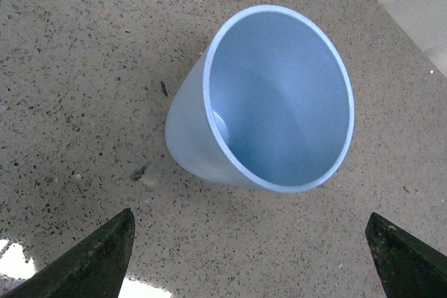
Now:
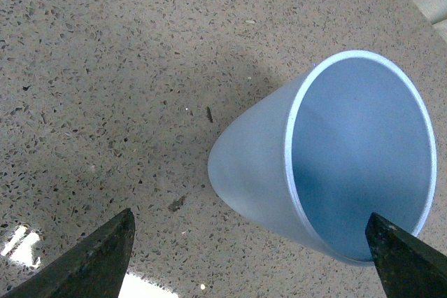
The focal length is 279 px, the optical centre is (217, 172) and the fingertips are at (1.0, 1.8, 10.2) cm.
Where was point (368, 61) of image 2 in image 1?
[283, 16]
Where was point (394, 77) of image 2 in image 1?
[311, 32]
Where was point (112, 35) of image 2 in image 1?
[60, 15]
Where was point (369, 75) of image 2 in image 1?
[290, 32]
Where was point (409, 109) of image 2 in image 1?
[329, 61]
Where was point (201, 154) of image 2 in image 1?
[158, 126]
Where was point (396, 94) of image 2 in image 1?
[316, 49]
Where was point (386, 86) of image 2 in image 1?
[307, 41]
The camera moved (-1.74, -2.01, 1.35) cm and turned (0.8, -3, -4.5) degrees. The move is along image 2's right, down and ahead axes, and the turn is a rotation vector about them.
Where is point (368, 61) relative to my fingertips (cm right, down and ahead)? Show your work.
Same point in image 1: (283, 16)
Lens distortion: small
With the camera's turn undone = (283, 16) rotated by (-0.8, 3, 4.5) degrees = (310, 25)
Shift in x = 310 − 368 = -58 px
Pixels from centre = 310 − 217 = 93 px
Depth = (focal length × move right − pixels from centre × move ahead) / shift = (279 × (-1.74) − 93 × 1.35) / (-58) = (-485.46 − 125.55) / (-58) = -611.01 / (-58) = 10.5 cm
Right of the camera = (x − centre x) × depth / focal length = (368 − 217) × 10.5 / 279 = 5.7 cm
Down from the camera = (y − centre y) × depth / focal length = (61 − 172) × 10.5 / 279 = -4.2 cm
From the fingertips = (right, down, depth) − fingertips = (5.7, -4.2, 10.5) − (1.0, 1.8, 10.2) = (4.7, -6.0, 0.3) cm
Between the fingers? no
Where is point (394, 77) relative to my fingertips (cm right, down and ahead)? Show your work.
Same point in image 1: (311, 32)
Lens distortion: small
With the camera's turn undone = (311, 32) rotated by (-0.8, 3, 4.5) degrees = (338, 43)
Shift in x = 338 − 394 = -56 px
Pixels from centre = 338 − 217 = 121 px
Depth = (focal length × move right − pixels from centre × move ahead) / shift = (279 × (-1.74) − 121 × 1.35) / (-56) = (-485.46 − 163.35) / (-56) = -648.81 / (-56) = 11.6 cm
Right of the camera = (x − centre x) × depth / focal length = (394 − 217) × 11.6 / 279 = 7.4 cm
Down from the camera = (y − centre y) × depth / focal length = (77 − 172) × 11.6 / 279 = -3.9 cm
From the fingertips = (right, down, depth) − fingertips = (7.4, -3.9, 11.6) − (1.0, 1.8, 10.2) = (6.4, -5.7, 1.4) cm
Between the fingers? no
